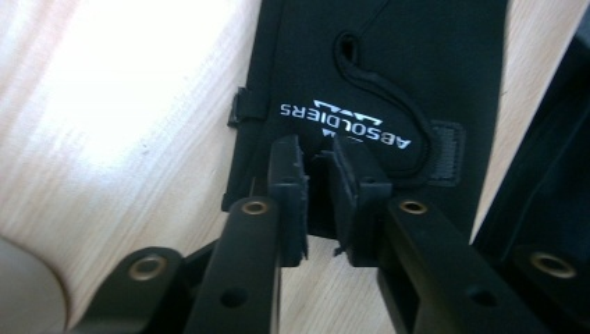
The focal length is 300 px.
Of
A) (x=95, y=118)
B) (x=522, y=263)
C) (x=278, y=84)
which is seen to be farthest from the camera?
(x=95, y=118)

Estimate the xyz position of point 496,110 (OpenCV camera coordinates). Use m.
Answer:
(0.083, -0.023, 0.123)

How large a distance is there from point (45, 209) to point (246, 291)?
121mm

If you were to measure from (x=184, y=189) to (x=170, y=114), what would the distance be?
34mm

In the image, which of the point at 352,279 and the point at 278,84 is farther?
the point at 352,279

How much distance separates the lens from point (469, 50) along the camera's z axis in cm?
11.4

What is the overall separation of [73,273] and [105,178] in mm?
41

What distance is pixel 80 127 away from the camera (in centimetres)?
12.9

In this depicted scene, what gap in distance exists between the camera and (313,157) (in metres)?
0.11

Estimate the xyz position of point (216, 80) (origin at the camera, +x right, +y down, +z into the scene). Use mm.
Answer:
(-35, -39, 136)

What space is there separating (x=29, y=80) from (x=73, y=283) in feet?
0.29

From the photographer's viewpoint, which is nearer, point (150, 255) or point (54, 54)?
point (150, 255)

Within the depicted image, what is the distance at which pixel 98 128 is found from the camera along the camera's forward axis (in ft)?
0.43

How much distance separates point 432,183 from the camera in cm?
10.9

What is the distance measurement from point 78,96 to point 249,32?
8.0cm

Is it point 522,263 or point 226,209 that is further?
point 226,209

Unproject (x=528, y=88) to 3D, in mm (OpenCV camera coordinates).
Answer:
(117, -39, 149)

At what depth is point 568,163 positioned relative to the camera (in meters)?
0.17

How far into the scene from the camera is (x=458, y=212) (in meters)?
0.11

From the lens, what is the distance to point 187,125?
0.13 metres

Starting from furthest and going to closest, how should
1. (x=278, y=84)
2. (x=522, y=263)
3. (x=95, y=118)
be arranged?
(x=95, y=118) > (x=278, y=84) > (x=522, y=263)

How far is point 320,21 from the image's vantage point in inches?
4.29

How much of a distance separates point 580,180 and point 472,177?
0.350 ft
